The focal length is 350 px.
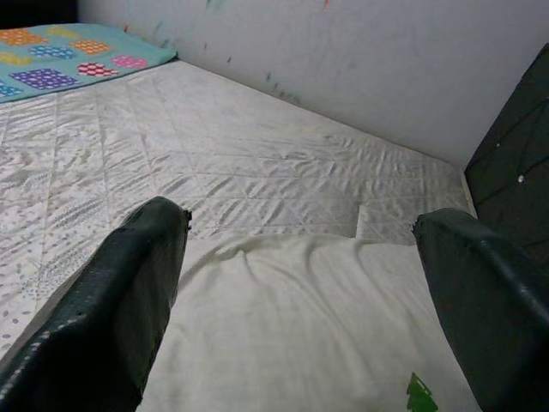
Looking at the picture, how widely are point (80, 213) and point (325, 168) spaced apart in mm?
639

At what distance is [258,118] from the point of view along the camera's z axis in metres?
1.193

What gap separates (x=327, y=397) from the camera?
31.2 centimetres

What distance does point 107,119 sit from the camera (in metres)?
0.919

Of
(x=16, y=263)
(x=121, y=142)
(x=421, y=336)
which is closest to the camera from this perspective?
(x=421, y=336)

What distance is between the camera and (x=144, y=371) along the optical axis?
74 mm

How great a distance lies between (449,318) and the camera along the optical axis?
3.41 inches

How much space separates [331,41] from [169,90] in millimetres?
608

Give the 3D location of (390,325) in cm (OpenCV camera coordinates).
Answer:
(12.4, 13.5, 37.7)

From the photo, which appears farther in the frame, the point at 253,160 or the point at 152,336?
the point at 253,160

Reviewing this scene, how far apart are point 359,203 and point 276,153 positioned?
27.9 cm

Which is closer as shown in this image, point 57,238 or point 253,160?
point 57,238

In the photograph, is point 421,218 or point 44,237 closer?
point 421,218

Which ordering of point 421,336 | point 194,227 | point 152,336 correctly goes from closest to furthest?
point 152,336
point 421,336
point 194,227

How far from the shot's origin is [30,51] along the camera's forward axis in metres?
1.147

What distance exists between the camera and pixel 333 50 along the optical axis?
4.237 ft

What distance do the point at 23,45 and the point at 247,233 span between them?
107.9 centimetres

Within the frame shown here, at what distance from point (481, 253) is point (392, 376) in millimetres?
322

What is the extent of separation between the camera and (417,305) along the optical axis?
413mm

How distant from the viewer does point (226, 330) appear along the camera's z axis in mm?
338

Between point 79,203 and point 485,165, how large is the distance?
1120 millimetres

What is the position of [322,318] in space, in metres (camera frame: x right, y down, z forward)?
(0.049, 0.123, 0.366)

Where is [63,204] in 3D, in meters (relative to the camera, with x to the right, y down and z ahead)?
(-0.380, 0.008, 0.624)
